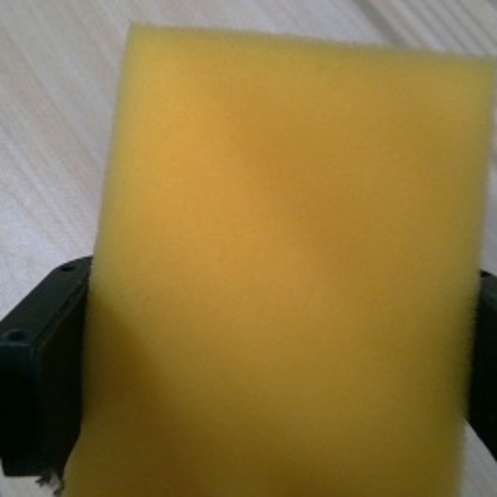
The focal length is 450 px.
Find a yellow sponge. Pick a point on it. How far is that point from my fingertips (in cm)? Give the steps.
Where the fingertips would meet: pixel (256, 274), depth ≈ 11.2 cm
Yellow sponge: pixel (290, 270), depth ≈ 7.7 cm
Forward = object depth - fingertip depth = 7.7 - 11.2 = -3.5 cm
Right of the fingertips ≈ 0.3 cm
Down from the fingertips ≈ -0.3 cm
Distance = sqrt(forward^2 + right^2 + down^2) = sqrt((-3.5)^2 + 0.3^2 + (-0.3)^2) = 3.5 cm
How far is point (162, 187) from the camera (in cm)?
7.8
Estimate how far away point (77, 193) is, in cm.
16.0
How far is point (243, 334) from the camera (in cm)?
7.8
